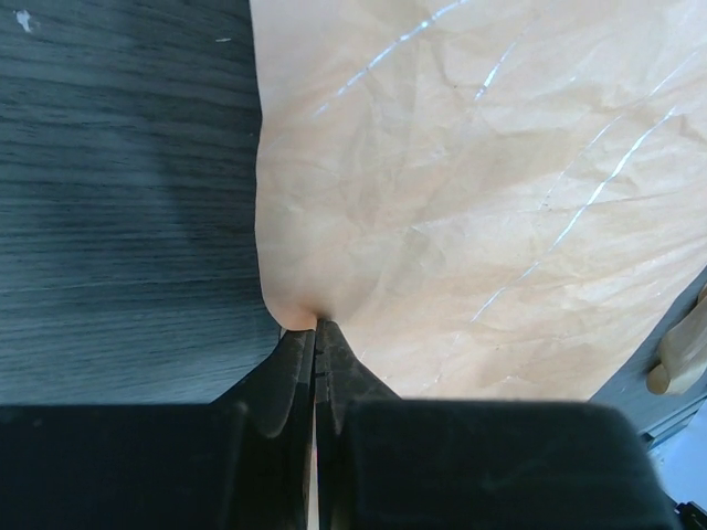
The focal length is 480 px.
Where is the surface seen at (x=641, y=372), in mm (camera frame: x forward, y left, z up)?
(448, -260, -98)

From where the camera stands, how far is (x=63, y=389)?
0.12 metres

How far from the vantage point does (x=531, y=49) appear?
15.1 cm

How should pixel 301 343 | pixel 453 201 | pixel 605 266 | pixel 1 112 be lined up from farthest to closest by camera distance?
pixel 605 266 > pixel 453 201 > pixel 301 343 > pixel 1 112

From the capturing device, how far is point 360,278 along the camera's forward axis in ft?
0.50

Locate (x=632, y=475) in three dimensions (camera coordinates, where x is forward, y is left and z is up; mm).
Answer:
(32, -18, -14)

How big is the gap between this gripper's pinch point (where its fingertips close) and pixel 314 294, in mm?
11

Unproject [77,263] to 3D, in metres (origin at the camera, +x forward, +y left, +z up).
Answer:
(0.103, 0.062, 0.000)

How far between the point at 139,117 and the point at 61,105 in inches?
0.58

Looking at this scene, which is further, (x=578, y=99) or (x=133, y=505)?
(x=578, y=99)

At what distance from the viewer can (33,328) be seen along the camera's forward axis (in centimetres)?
10.3

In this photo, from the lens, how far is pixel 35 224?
94 millimetres

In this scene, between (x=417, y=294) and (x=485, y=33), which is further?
(x=417, y=294)

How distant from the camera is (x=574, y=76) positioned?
170 millimetres

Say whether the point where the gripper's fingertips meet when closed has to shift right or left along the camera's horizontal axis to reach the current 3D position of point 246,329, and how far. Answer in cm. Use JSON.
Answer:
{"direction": "left", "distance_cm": 1.8}

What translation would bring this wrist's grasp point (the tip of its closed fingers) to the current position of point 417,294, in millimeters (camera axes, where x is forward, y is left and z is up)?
(23, -36, 8)

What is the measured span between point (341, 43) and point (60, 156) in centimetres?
6.8

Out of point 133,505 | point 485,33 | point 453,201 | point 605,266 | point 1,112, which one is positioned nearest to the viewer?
point 133,505

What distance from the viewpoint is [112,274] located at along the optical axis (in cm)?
10.9

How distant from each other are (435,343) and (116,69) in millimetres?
149

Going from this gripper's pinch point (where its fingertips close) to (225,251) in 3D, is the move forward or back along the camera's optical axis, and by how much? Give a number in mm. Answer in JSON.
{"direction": "back", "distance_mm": 24}

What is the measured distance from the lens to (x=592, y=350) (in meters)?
0.29

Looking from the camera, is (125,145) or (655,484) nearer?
(655,484)

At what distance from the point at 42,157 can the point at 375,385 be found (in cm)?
7.8

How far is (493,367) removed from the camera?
229 mm
